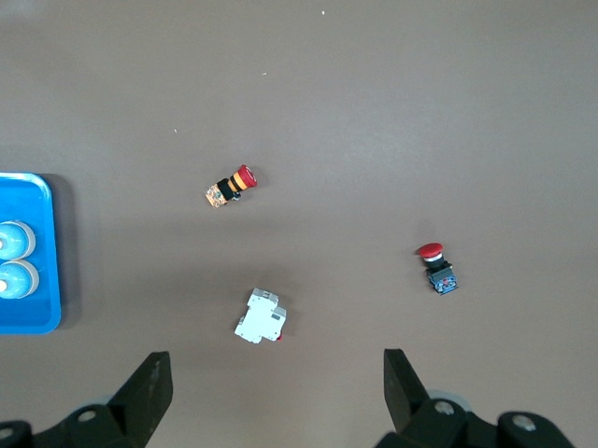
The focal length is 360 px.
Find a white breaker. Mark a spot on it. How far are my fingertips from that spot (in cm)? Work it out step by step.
Where the fingertips would meet: at (277, 357), depth: about 16.4 cm
White breaker: at (264, 319), depth: about 57.6 cm
Forward = object depth - fingertip depth = 57.6 - 16.4 = 41.2 cm
Right of the fingertips: about -4.7 cm
Down from the fingertips: about 9.0 cm
Distance = sqrt(forward^2 + right^2 + down^2) = sqrt(41.2^2 + (-4.7)^2 + 9.0^2) = 42.4 cm
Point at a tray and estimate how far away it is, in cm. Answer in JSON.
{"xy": [25, 195], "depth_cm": 58.6}
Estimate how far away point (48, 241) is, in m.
0.56
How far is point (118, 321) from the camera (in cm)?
61.6
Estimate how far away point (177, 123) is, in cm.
57.2
